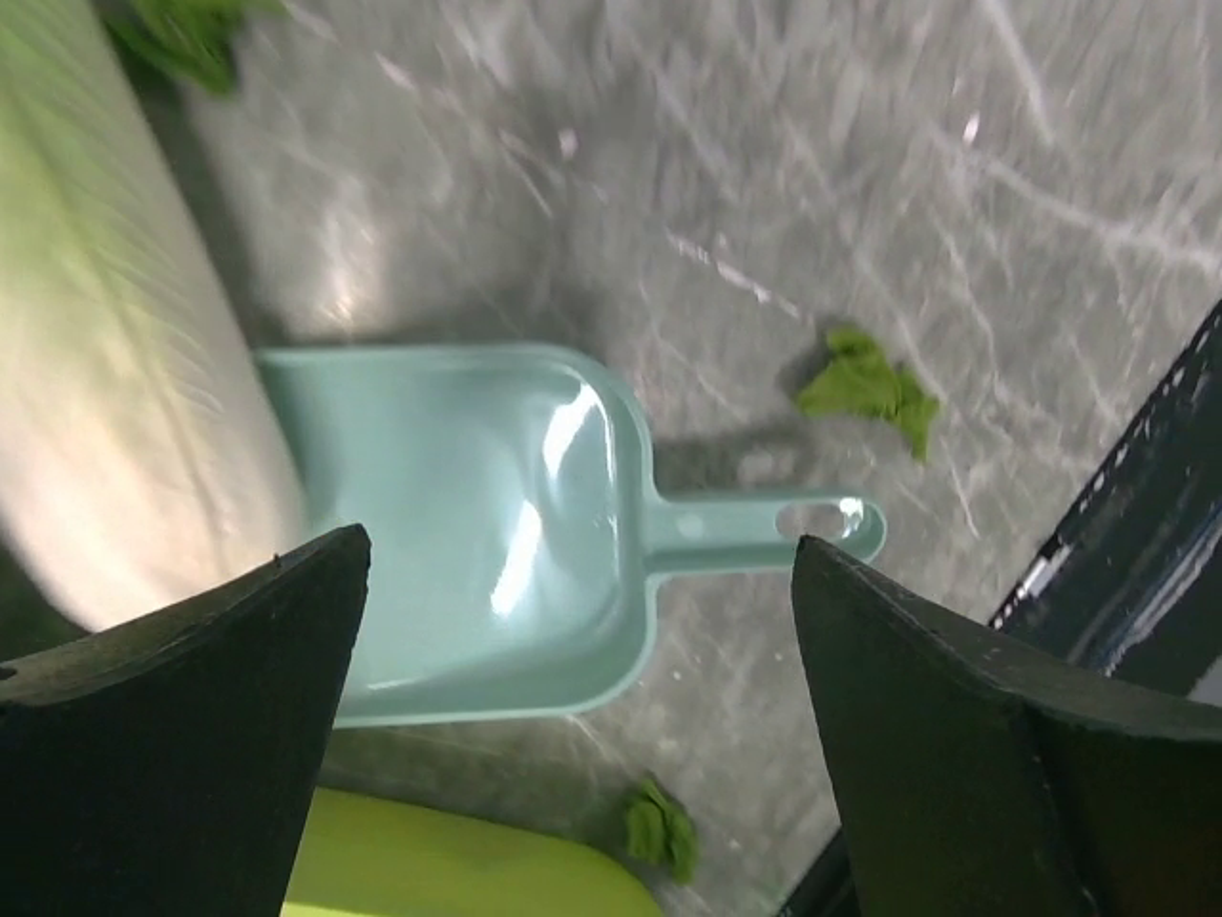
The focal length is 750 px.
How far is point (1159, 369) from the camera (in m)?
0.30
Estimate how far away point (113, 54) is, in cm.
19.5
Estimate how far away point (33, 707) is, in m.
0.06
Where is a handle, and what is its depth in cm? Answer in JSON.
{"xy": [722, 533], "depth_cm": 26.0}
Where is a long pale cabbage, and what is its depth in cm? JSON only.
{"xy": [149, 482], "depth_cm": 19.1}
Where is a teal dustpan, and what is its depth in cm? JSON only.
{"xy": [493, 467], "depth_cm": 27.2}
